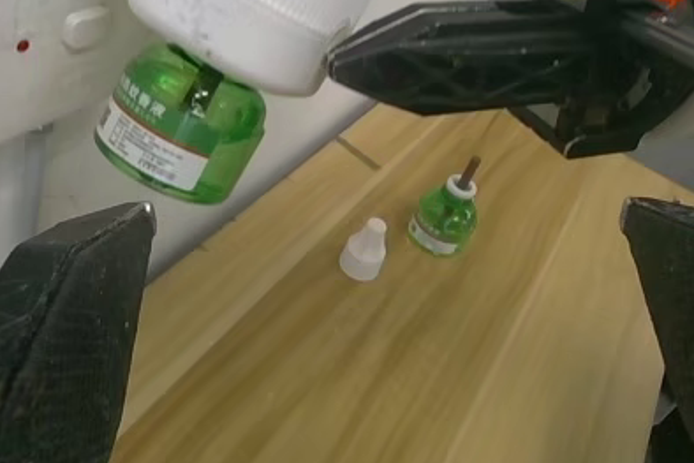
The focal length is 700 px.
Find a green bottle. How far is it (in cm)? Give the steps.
Pixel: (180, 127)
Opposite edges: (117, 91), (247, 165)
Span in the image = √((247 - 117)² + (165 - 91)²) = 150 px
Real span ≈ 4.3 cm
Distance from the camera = focal length · real span / span in the image = 700 · 4.3 / 150 = 20.1 cm
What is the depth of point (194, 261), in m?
0.44
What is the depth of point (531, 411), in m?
0.40
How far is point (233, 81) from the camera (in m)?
0.19
